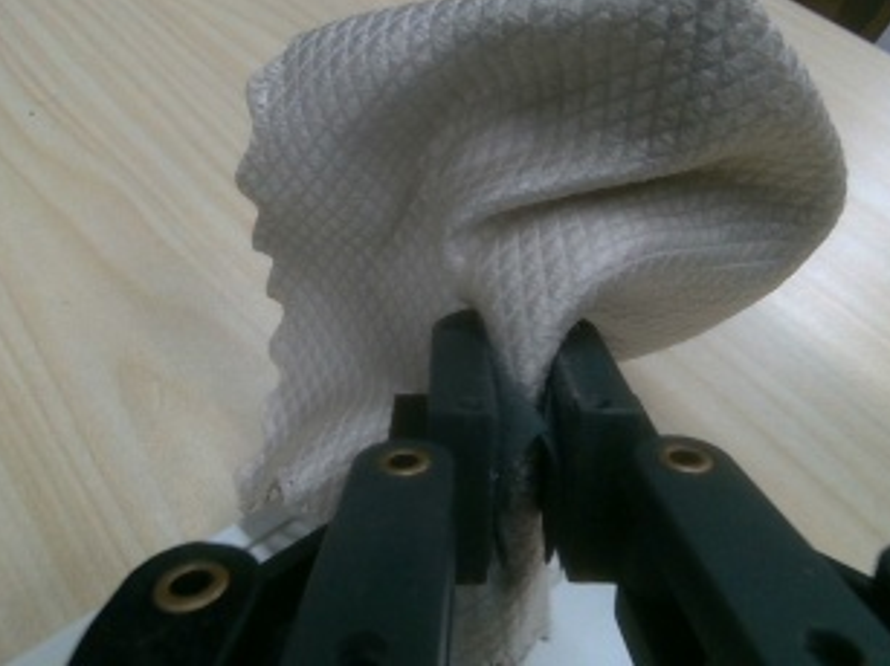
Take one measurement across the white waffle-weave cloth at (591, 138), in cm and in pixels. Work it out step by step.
Actual span ≈ 9.1 cm
Edge pixels: (273, 295), (783, 44)
Span in the image = √((783 - 273)² + (295 - 44)²) = 568 px
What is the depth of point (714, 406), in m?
0.173
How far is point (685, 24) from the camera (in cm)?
7.4
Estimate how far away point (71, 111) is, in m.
0.208
